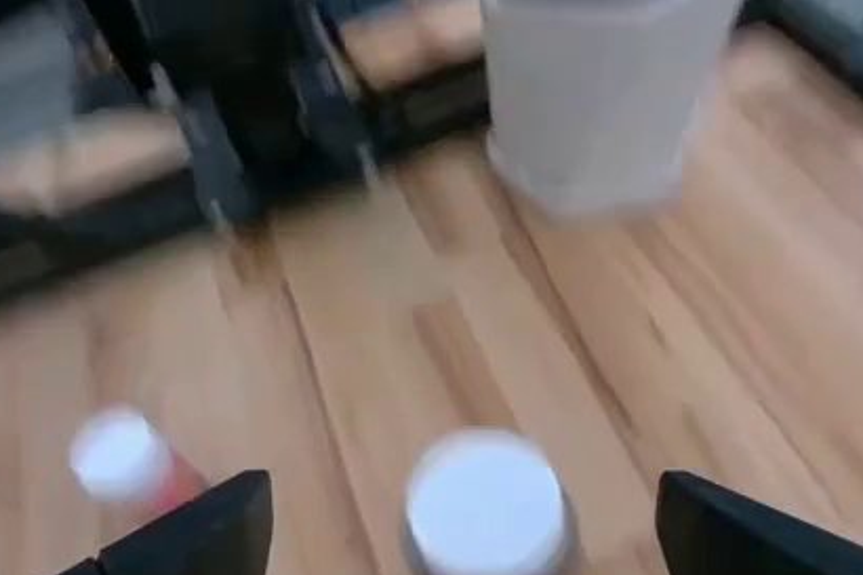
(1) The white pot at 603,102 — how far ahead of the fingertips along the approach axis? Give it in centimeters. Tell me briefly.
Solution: Estimated 28.1 cm.
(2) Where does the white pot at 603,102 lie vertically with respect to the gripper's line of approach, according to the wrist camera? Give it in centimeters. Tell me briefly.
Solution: The white pot at 603,102 is 6.8 cm up.
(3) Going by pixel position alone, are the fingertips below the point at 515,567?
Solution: No.
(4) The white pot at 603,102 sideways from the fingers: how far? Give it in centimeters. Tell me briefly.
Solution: It comes to 9.0 cm to the right.
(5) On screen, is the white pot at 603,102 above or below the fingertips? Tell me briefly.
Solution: The white pot at 603,102 appears above the fingertips in the picture.
